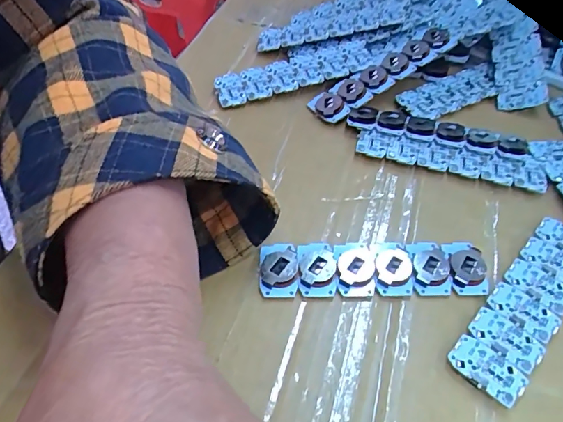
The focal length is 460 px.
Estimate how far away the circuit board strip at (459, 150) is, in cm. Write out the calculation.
Edge pixels: (347, 125), (543, 168)
Actual size ≈ 12.1 cm
Size in pixels = √((543 − 347)² + (168 − 125)²) = 201 px
Depth = focal length × actual size ÷ size in pixels = 460 × 12.1 ÷ 201 = 27.7 cm
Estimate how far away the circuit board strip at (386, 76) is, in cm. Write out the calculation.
Edge pixels: (317, 115), (450, 34)
Actual size ≈ 10.5 cm
Size in pixels = √((450 − 317)² + (115 − 34)²) = 156 px
Depth = focal length × actual size ÷ size in pixels = 460 × 10.5 ÷ 156 = 31.0 cm
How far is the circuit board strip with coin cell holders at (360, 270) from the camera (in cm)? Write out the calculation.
Edge pixels: (259, 270), (487, 270)
Actual size ≈ 11.0 cm
Size in pixels = 487 − 259 = 228 px
Depth = focal length × actual size ÷ size in pixels = 460 × 11.0 ÷ 228 = 22.2 cm
